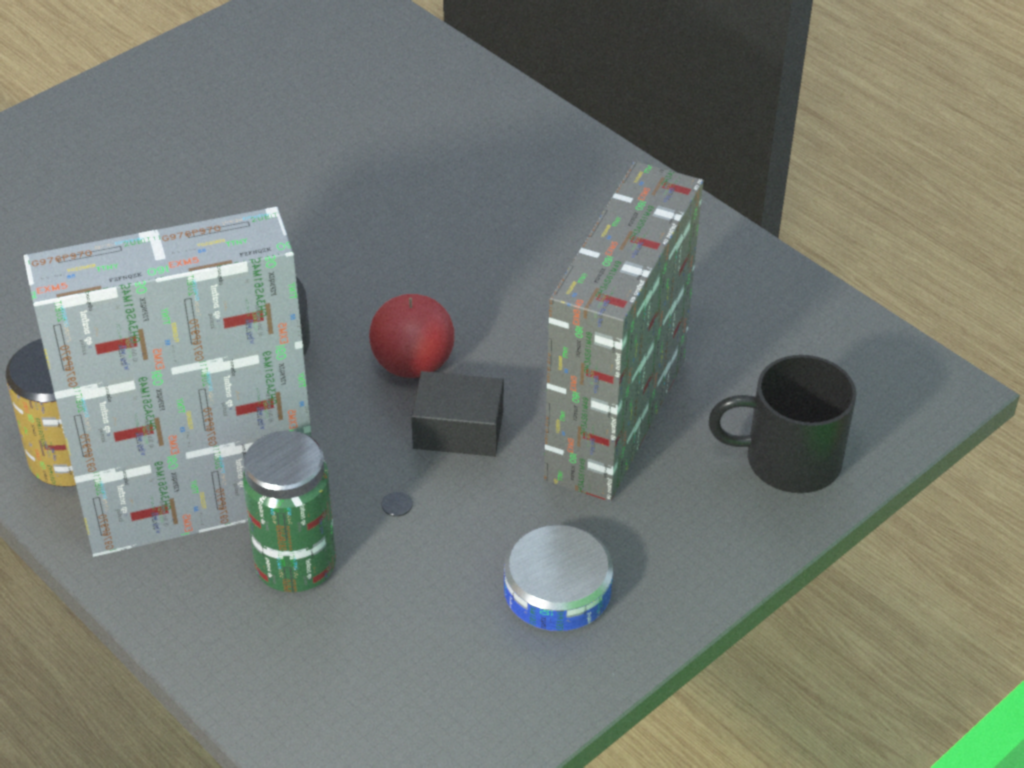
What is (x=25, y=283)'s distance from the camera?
1745 mm

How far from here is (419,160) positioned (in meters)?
1.875

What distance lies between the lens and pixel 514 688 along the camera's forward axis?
4.713 ft

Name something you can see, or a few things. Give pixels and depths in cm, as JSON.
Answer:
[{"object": "jar", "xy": [289, 511], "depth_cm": 142.2}]

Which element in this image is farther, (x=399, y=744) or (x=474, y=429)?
(x=474, y=429)

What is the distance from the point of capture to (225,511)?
1.531 metres

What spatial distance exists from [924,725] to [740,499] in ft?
2.729

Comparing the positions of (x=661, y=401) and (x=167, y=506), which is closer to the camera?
(x=167, y=506)

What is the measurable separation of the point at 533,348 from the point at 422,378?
130 millimetres

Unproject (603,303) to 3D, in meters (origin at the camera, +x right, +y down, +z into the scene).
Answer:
(0.069, -0.061, 1.430)

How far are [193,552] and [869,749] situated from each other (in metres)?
1.039

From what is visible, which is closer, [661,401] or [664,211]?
[664,211]

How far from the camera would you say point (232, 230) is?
137.7 cm

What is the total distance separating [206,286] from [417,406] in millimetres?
280

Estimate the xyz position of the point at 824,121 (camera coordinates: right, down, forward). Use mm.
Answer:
(509, -428, 3092)

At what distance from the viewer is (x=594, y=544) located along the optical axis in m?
1.490

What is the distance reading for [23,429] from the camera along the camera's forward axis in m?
1.534

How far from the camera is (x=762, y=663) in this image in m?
2.338
